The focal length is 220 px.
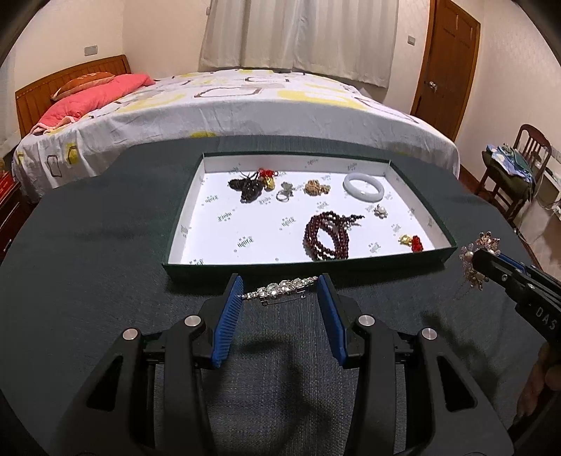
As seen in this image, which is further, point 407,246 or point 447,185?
point 447,185

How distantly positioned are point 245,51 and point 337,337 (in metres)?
1.936

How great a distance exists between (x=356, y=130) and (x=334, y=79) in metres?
1.431

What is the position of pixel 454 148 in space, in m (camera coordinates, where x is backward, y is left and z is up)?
(-0.526, -0.592, 0.265)

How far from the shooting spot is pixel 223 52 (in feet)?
4.313

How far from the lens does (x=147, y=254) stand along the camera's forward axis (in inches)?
8.10

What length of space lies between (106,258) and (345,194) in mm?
337

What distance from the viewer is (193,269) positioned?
0.544 ft

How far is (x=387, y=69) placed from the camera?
139.8cm

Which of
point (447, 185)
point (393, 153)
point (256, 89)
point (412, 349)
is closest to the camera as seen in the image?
point (412, 349)

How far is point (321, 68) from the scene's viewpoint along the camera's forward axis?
1423mm

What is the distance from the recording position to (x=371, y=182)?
0.339m

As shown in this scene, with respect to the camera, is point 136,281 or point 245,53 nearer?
point 136,281

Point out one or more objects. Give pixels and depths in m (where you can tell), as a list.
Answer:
- white floor (196, 224): 0.244 m
- white jade bangle (364, 186)
- clear rhinestone bar brooch (284, 289)
- red bead bracelet (328, 236)
- wooden door (448, 66)
- patterned sheet (245, 105): 0.485 m

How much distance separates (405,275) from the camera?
212mm

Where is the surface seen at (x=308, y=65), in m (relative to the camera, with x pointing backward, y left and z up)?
(-1.425, -0.228, 1.333)

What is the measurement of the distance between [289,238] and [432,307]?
183mm

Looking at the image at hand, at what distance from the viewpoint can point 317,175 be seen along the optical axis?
0.344m
